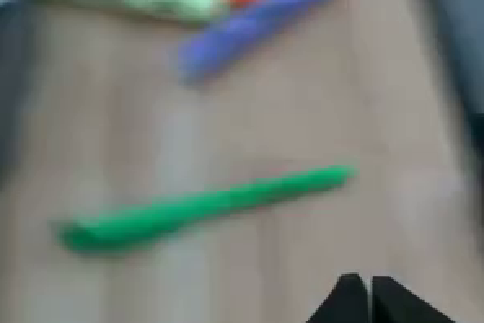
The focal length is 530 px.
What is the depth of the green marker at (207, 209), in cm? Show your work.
Real span ~ 13.5 cm
Edges: (63, 242), (352, 176)
Apparent span = sqrt((352 - 63)**2 + (242 - 176)**2) = 296 px
Depth = focal length * real span / apparent span = 530 * 13.5 / 296 = 24.2 cm
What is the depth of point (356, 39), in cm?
30.6
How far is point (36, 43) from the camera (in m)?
0.263
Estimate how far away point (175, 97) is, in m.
0.266
